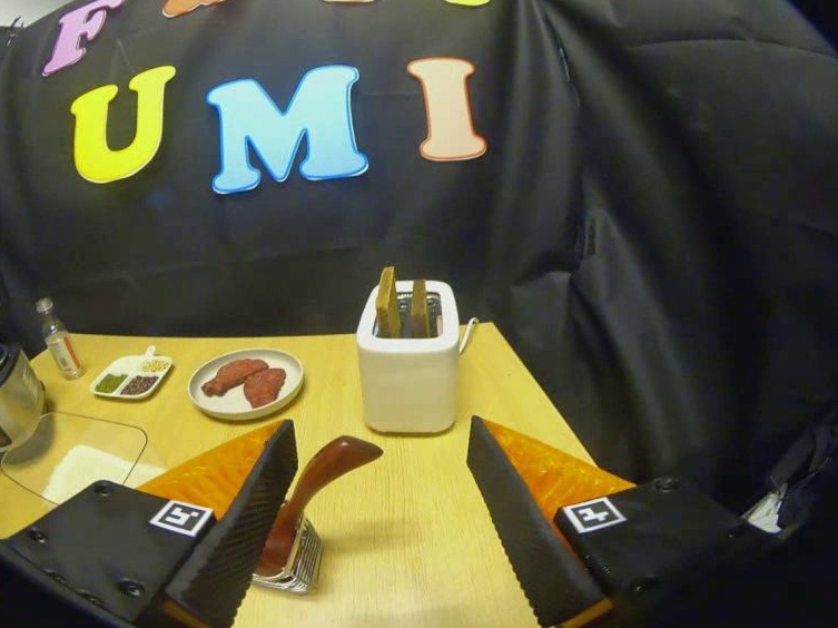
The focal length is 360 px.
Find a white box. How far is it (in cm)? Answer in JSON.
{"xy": [405, 363], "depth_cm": 40.7}
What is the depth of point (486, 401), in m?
0.50
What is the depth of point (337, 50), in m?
0.69
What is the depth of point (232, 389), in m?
0.56
